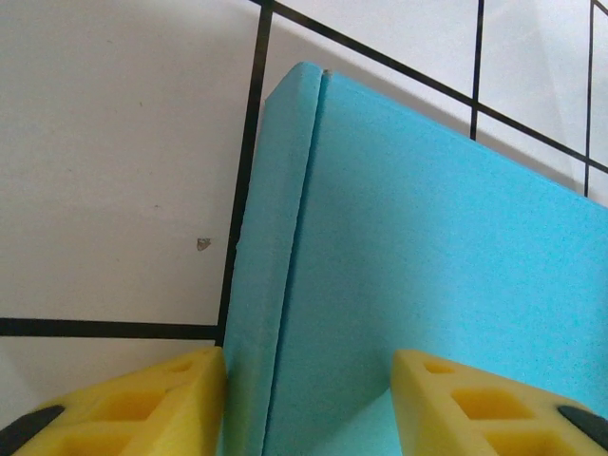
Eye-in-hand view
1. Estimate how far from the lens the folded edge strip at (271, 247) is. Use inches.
3.4 inches
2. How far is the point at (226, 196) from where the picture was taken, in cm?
10.6 centimetres
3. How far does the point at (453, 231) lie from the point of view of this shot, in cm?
11.5 centimetres
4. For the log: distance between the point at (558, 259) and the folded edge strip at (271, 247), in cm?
12.2 centimetres
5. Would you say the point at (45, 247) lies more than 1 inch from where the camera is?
yes
